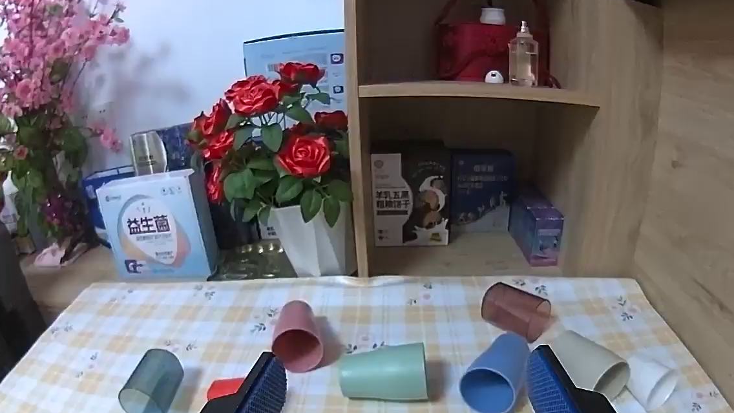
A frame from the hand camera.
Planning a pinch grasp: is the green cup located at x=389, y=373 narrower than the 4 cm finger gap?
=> No.
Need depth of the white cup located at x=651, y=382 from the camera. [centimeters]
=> 41.5
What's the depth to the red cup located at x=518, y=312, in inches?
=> 22.3
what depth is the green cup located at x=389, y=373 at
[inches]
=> 17.9
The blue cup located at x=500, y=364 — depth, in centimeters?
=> 44.1
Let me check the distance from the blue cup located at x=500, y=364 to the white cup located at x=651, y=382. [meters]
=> 0.205
